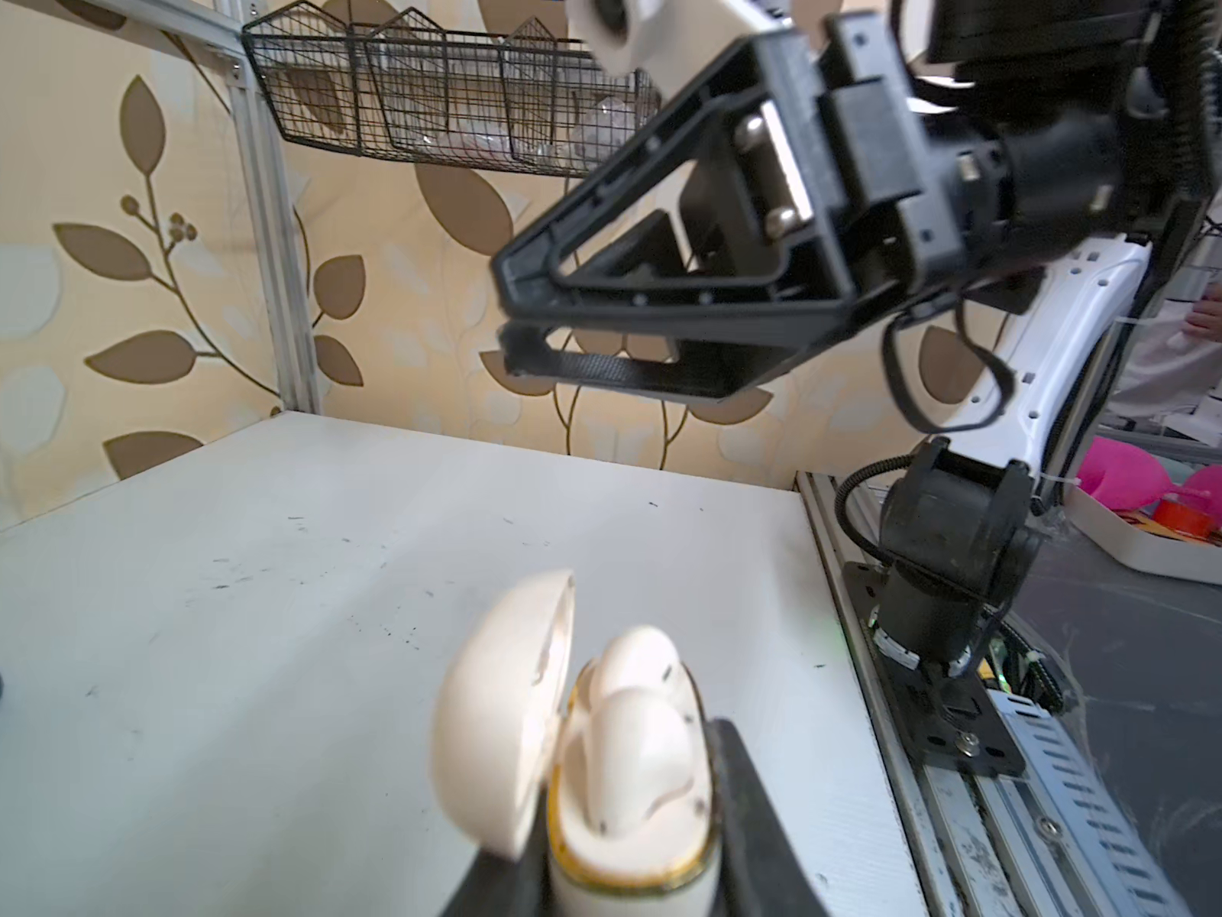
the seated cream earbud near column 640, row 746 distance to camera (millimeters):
65
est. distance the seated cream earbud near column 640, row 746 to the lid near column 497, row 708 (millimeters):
19
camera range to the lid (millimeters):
67
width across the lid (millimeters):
17
